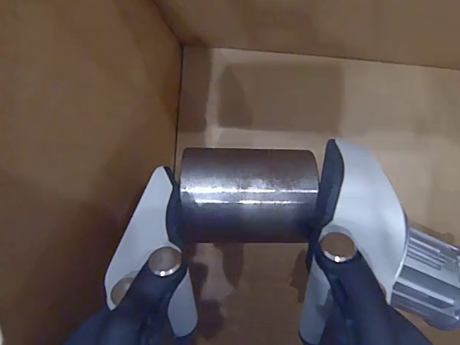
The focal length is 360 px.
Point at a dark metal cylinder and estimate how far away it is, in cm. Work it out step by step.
Location: (244, 195)
Edge pixels: (249, 149), (249, 242)
Apparent span = 242 - 149 = 93 px
Actual span ≈ 3.1 cm
Distance = focal length · actual span / apparent span = 360 · 3.1 / 93 = 12.0 cm
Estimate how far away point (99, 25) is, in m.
0.107
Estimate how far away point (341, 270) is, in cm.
8.2
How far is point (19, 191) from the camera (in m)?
0.078
